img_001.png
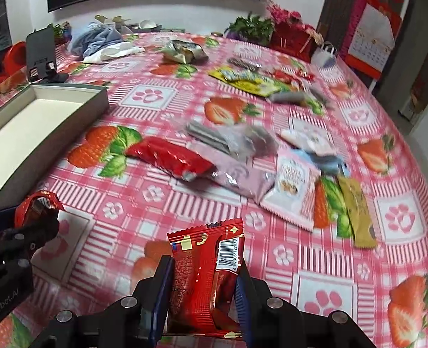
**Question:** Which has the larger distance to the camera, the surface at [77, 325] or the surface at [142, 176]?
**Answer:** The surface at [142, 176].

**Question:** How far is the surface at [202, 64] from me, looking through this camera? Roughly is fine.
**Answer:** 43 cm.

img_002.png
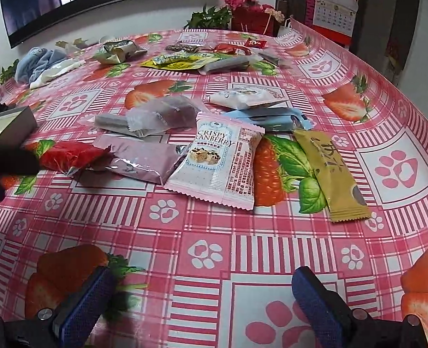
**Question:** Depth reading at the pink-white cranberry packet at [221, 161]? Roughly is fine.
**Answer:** 14 cm.

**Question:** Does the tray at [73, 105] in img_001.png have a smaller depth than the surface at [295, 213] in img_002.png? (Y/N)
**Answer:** N.

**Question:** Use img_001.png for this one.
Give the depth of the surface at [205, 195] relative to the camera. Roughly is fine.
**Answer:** 20 cm.

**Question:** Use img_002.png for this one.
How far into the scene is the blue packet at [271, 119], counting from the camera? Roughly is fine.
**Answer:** 19 cm.

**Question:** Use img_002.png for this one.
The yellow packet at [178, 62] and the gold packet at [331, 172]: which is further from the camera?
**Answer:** The yellow packet.

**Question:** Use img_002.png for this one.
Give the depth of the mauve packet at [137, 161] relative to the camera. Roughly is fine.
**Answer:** 15 cm.

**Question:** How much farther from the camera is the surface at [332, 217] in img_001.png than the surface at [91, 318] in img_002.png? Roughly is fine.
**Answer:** 14 cm.

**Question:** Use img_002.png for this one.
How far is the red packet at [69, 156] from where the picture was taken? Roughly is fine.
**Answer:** 14 cm.

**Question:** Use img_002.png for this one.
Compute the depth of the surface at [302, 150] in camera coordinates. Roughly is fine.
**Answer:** 18 cm.

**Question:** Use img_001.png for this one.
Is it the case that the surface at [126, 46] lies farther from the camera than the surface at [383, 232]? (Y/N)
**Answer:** Y.

